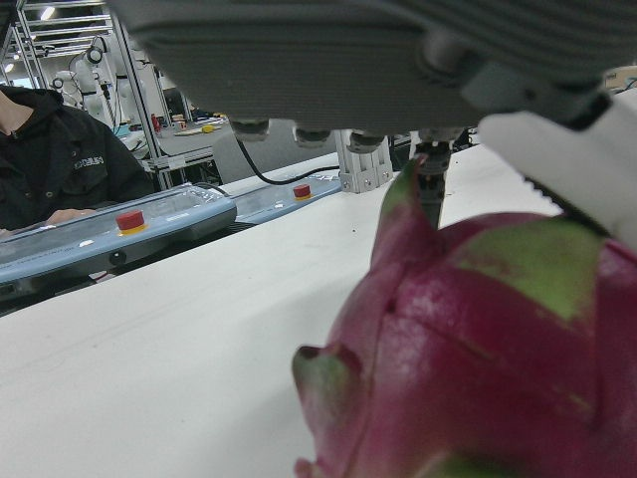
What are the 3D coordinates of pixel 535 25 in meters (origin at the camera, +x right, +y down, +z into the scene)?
(0.029, -0.029, 0.062)

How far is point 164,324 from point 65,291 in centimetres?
22.1

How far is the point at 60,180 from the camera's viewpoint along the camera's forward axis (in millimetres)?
1050

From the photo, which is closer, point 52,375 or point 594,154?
point 594,154

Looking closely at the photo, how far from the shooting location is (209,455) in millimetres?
200

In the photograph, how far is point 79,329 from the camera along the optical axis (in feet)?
1.12

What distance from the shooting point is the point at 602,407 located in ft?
0.26

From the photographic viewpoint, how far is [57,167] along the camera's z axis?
104.8cm

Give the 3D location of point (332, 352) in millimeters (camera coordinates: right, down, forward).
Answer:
(3, 26, 105)

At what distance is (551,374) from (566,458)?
0.01 meters

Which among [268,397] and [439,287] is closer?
[439,287]

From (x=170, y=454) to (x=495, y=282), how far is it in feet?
0.58

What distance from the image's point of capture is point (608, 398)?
7.9 cm

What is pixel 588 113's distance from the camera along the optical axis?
0.245 ft

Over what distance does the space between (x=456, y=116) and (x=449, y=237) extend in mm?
27

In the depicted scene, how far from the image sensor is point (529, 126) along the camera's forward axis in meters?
0.08

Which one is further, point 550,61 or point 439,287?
point 439,287

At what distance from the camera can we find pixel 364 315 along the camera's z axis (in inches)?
3.94

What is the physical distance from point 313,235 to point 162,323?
0.17 m

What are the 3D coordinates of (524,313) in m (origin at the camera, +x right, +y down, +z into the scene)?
(0.036, 0.013, 0.080)

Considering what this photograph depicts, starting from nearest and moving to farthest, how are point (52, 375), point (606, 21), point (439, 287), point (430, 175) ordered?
point (606, 21) → point (439, 287) → point (430, 175) → point (52, 375)

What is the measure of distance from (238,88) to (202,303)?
0.28 m

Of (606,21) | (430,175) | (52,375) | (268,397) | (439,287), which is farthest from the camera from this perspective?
(52,375)
